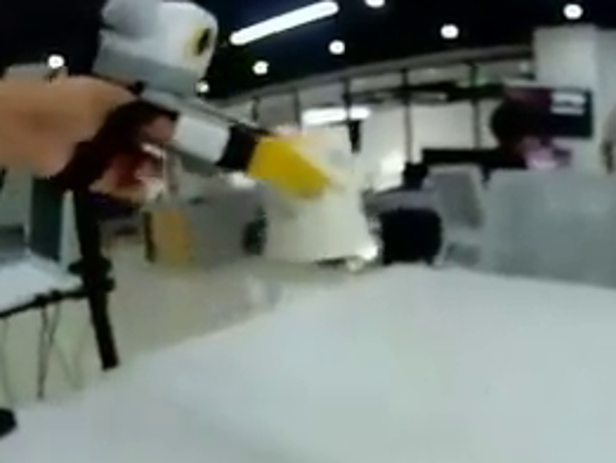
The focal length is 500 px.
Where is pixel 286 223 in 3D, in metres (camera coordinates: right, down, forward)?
(-0.014, -0.005, 0.325)

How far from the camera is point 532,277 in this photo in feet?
3.623

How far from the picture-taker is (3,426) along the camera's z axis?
51.4 centimetres

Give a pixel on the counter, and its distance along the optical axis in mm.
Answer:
(503, 435), 454 mm

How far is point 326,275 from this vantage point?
488.7 centimetres

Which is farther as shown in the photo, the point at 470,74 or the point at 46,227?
the point at 470,74

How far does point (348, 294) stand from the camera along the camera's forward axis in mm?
1074

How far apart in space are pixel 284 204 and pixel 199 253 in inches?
208.18

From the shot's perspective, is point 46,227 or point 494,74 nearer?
point 46,227

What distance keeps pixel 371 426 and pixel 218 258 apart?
5.195 m

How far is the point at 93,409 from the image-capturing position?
1.912 ft

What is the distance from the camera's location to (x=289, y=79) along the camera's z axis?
233.95 inches

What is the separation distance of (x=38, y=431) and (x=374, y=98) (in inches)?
231.40

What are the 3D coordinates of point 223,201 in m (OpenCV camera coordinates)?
(-0.965, -0.347, 5.656)

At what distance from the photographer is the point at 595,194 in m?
1.009

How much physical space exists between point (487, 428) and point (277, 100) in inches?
230.49

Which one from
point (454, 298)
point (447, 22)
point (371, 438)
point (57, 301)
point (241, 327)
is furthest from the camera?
point (447, 22)

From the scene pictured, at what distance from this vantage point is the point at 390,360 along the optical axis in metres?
0.691
